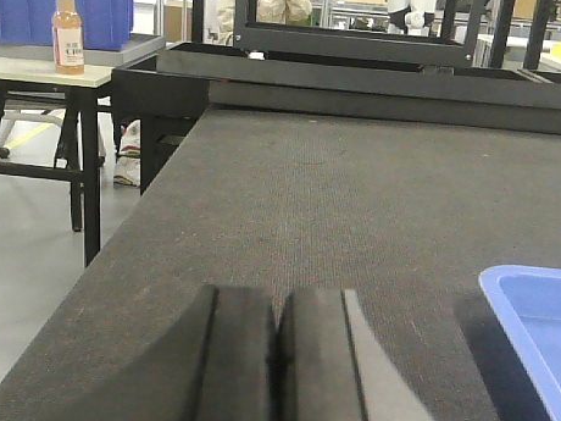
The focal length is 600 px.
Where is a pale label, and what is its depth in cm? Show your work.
Location: (70, 54)
Opposite edges: (67, 28), (70, 65)
Span in pixels = sqrt((70 - 67)**2 + (65 - 28)**2) = 37 px
Physical span ~ 7.5 cm
Depth = focal length * physical span / span in pixels = 600 * 7.5 / 37 = 121.6 cm
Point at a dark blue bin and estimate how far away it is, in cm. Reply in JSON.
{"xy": [23, 5], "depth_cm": 138.1}
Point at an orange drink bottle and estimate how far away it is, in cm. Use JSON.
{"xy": [70, 26], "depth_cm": 128.3}
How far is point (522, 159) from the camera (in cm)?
84.0
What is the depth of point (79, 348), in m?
0.35
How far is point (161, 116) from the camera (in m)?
1.27
